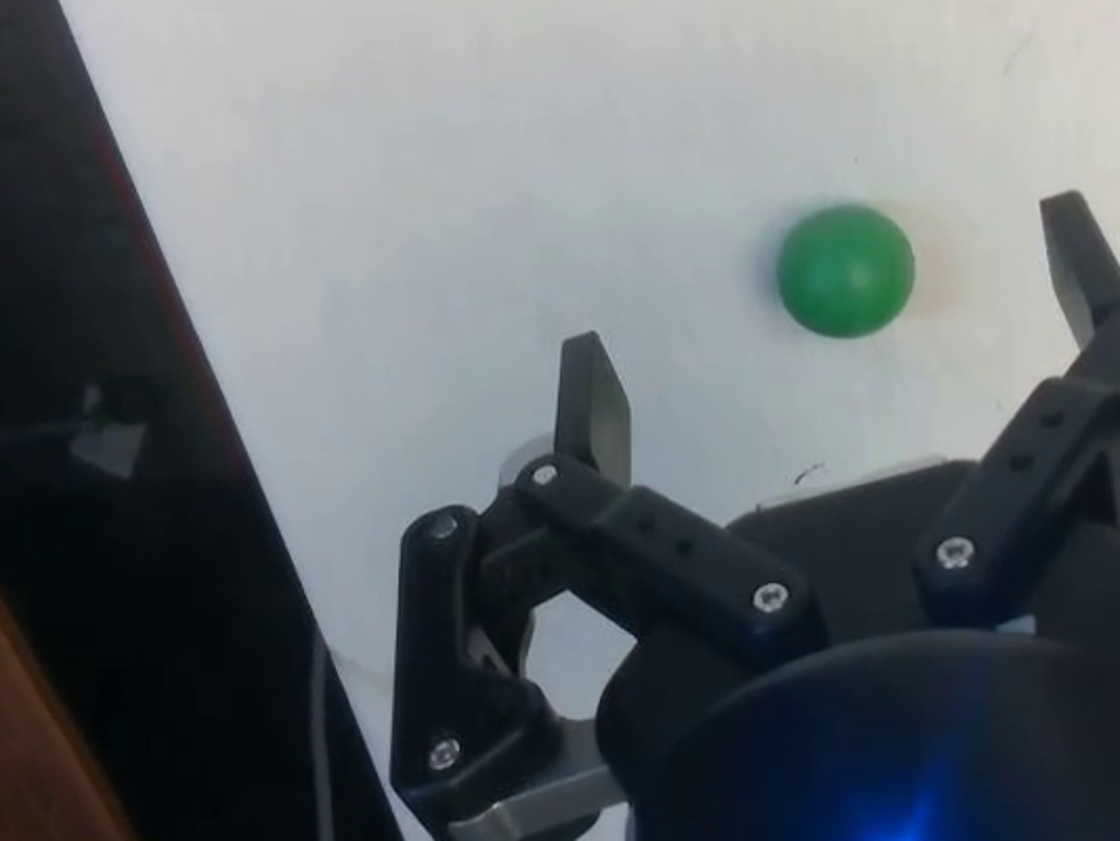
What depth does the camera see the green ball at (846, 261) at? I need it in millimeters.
Looks like 393 mm.
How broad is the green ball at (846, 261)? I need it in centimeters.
About 4.2 cm.
